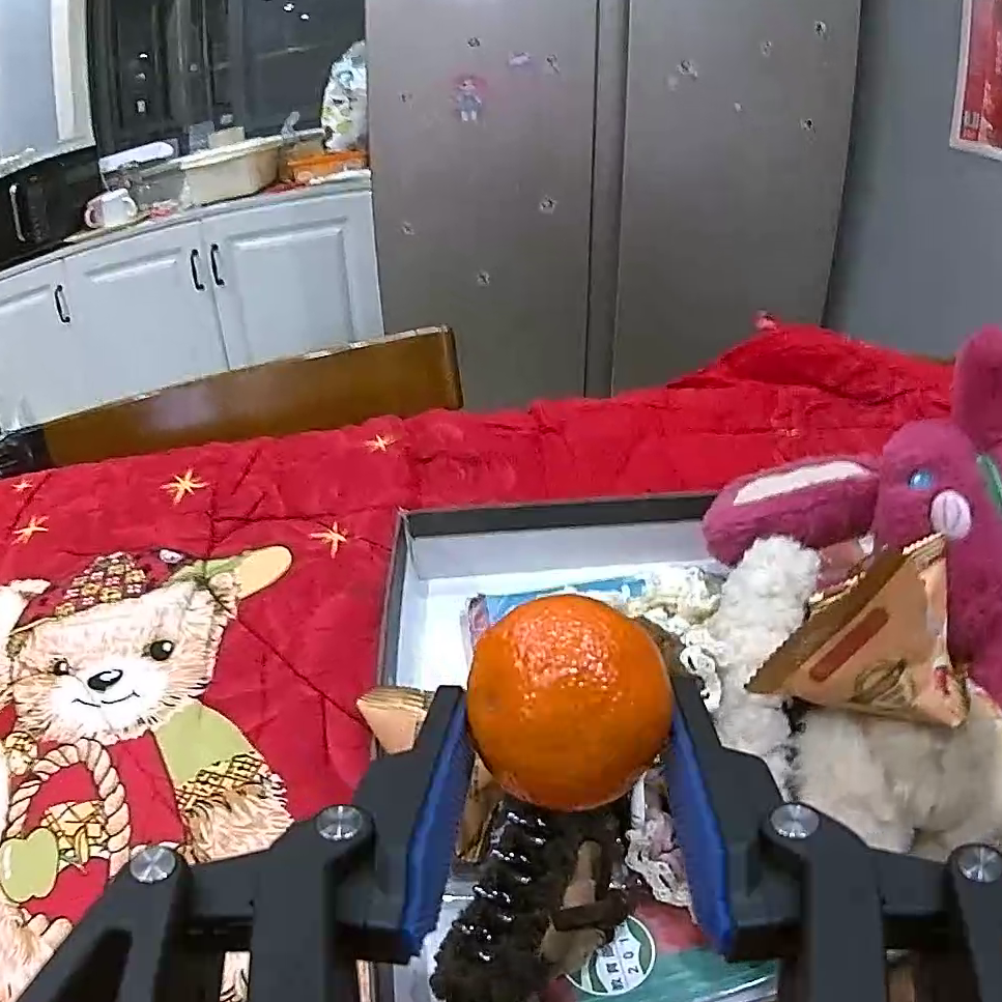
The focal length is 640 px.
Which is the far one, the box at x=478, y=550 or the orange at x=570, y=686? the box
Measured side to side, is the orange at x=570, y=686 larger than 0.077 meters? no
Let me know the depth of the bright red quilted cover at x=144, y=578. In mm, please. 286 millimeters
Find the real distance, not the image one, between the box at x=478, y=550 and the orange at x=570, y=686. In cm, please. 18.7 centimeters
